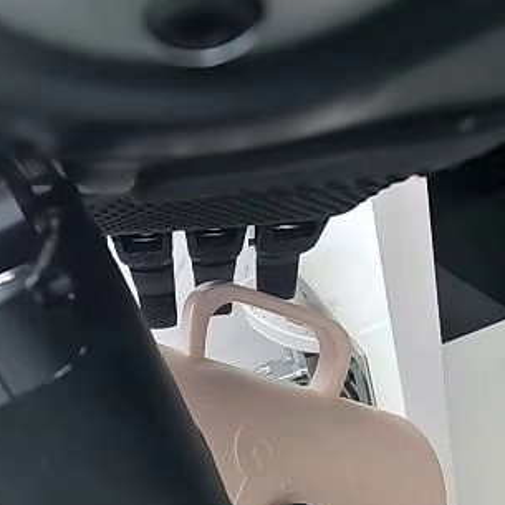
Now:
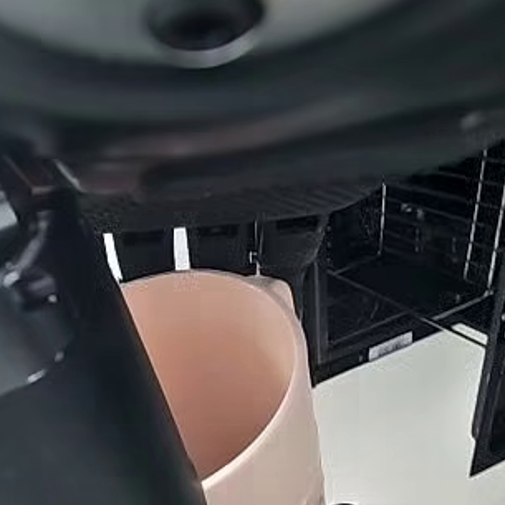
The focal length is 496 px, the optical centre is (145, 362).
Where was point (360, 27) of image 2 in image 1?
on the gripper
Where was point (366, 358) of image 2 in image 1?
out of view
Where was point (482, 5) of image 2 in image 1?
on the gripper
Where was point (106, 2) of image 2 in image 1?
on the gripper
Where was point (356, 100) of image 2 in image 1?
on the gripper
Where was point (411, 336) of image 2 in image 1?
out of view
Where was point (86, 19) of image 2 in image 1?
on the gripper
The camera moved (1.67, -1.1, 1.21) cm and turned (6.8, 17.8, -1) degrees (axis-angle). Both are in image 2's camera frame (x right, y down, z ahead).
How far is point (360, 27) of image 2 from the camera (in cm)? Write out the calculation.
Match in image 1: it moves with the camera, so can't triangulate
Depth ≈ 4.4 cm
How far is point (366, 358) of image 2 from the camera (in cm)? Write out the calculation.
Match in image 1: out of view, so can't triangulate
Depth ≈ 54.7 cm
